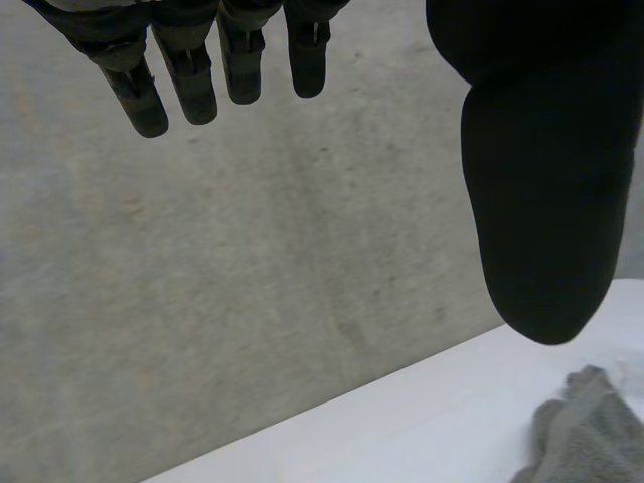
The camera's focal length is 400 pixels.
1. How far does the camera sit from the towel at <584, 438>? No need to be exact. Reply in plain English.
Relative to the camera, the towel at <584, 438> sits at a depth of 0.36 metres.
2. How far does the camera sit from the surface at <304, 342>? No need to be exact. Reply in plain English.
Relative to the camera, the surface at <304, 342> sits at a depth of 0.69 metres.
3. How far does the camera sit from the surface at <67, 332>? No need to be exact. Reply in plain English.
Relative to the camera, the surface at <67, 332> sits at a depth of 0.59 metres.
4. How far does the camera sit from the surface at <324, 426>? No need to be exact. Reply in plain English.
Relative to the camera, the surface at <324, 426> sits at a depth of 0.62 metres.
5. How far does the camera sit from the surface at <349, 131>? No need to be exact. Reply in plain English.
Relative to the camera, the surface at <349, 131> sits at a depth of 0.71 metres.
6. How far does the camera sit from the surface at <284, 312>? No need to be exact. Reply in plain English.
Relative to the camera, the surface at <284, 312> sits at a depth of 0.68 metres.
